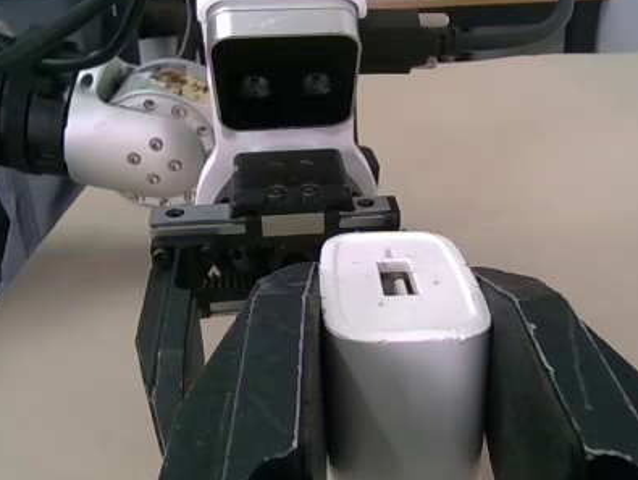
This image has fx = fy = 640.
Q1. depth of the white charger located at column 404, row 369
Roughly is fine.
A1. 8 cm.

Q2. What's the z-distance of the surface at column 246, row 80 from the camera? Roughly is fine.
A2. 19 cm.

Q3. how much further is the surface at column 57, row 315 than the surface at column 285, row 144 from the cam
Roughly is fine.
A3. 8 cm.

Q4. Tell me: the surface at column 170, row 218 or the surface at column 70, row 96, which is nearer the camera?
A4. The surface at column 170, row 218.

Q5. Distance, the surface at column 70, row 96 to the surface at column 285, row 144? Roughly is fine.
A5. 12 cm.

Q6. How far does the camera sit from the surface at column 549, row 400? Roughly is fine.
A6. 6 cm.

